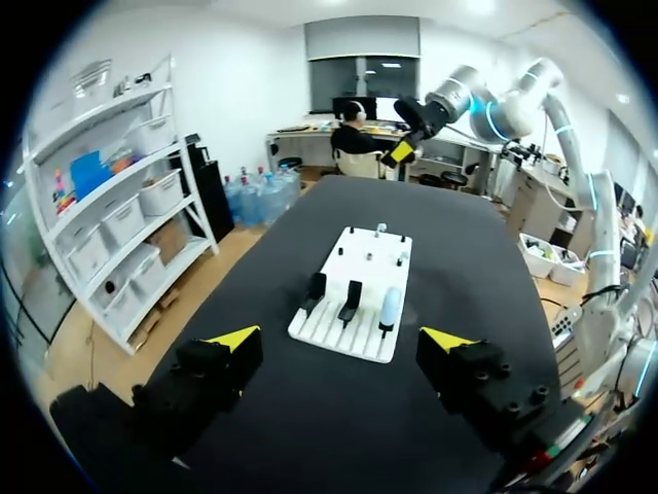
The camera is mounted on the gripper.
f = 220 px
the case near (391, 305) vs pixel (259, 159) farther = pixel (259, 159)
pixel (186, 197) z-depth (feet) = 4.2
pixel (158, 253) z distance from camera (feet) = 3.6
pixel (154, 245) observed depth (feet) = 3.8
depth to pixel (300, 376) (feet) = 0.8
